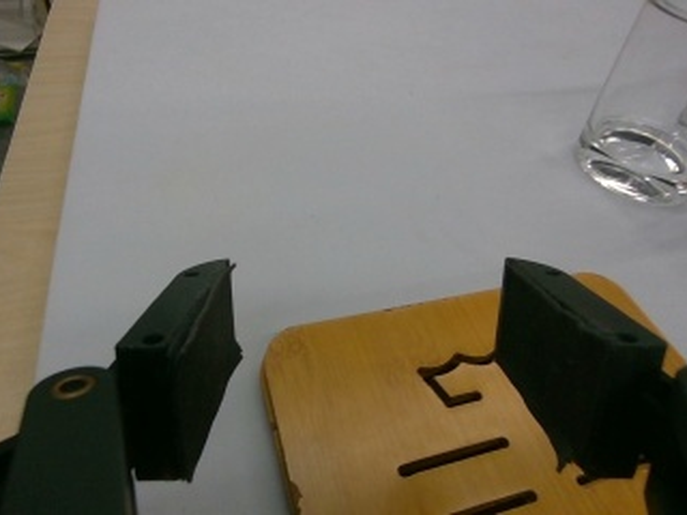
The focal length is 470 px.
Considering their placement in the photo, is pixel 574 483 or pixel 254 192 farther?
pixel 254 192

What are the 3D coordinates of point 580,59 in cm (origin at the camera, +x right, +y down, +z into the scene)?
(18.4, -15.4, 36.5)

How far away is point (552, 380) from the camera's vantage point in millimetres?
84

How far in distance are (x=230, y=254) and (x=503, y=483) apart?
127 mm

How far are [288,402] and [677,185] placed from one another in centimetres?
22.4

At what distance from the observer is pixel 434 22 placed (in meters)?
0.385

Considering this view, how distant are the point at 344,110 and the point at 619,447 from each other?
23.8 cm

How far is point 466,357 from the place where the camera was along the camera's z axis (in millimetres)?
161

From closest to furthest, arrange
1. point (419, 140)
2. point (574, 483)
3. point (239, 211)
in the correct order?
point (574, 483) < point (239, 211) < point (419, 140)

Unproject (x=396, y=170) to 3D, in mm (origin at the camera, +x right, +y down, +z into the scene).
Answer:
(27, -45, 242)

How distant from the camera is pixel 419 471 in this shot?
13.5cm

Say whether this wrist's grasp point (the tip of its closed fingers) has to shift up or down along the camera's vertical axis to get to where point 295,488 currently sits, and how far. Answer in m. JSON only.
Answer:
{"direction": "down", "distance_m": 0.056}

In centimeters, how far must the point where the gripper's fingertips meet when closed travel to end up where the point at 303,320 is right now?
6.4

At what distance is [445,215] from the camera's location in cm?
22.3

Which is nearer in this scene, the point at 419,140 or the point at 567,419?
the point at 567,419

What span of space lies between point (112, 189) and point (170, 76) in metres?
0.111

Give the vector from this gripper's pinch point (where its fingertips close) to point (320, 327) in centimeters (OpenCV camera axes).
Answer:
(-1.4, 1.7, 4.8)

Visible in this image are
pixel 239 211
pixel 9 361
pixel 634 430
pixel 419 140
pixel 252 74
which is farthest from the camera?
pixel 252 74

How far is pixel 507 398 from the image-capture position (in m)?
0.153

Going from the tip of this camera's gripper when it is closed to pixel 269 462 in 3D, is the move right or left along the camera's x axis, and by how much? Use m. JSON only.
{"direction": "left", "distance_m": 0.028}

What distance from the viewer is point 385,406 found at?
14.6cm

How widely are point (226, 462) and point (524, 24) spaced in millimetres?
418

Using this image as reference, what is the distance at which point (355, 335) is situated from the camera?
6.35 inches

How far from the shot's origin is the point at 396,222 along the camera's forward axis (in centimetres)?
21.5

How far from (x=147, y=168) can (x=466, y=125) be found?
7.15 inches

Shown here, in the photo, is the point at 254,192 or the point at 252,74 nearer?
the point at 254,192

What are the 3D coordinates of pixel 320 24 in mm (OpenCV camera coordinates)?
(-18, -181, 360)
